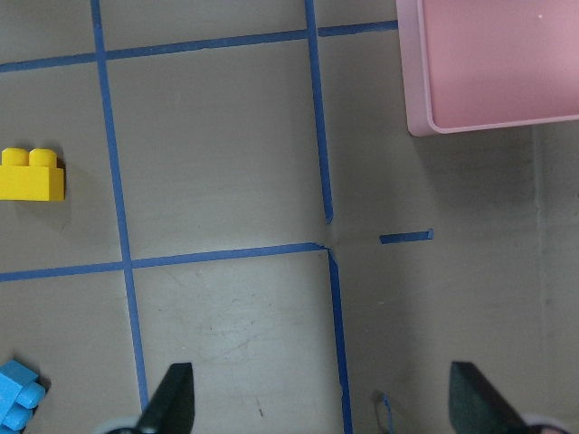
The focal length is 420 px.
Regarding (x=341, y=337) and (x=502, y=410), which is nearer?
(x=502, y=410)

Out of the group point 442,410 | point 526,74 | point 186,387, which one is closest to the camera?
point 186,387

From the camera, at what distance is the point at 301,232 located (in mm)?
485

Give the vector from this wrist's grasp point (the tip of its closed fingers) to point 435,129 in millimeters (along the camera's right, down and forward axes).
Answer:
(115, -136, 211)

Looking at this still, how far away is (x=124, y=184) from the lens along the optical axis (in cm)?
48.5

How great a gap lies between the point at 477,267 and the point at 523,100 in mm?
193

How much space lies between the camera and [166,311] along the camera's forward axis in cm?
49.5

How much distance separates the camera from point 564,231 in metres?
0.48

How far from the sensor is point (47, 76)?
478 mm

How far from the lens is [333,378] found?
19.53 inches

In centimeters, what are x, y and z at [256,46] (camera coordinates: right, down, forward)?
(-4.0, -19.4, 47.1)

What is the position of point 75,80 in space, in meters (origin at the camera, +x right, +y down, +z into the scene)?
(-0.247, -0.159, 0.478)

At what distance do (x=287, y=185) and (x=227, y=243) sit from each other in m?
0.10

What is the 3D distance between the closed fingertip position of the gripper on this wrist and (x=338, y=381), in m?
0.36

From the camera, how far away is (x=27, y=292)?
49.7cm

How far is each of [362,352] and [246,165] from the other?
0.26 meters

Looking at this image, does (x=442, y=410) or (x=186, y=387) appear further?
(x=442, y=410)

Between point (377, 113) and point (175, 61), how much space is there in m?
0.23

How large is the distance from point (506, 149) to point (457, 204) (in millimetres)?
82

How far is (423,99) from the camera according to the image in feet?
1.25

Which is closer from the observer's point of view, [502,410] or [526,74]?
[502,410]

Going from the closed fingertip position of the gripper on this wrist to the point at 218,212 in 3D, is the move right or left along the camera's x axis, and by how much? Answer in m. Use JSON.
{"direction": "left", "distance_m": 0.097}

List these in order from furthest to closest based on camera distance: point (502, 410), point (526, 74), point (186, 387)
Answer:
point (526, 74) → point (186, 387) → point (502, 410)

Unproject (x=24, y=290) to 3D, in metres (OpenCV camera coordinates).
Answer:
(-0.317, 0.085, 0.497)

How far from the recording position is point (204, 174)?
18.99 inches

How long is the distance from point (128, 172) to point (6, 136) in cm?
14.9

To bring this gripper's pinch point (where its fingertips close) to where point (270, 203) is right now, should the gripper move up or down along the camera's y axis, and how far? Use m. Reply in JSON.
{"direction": "up", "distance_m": 0.075}
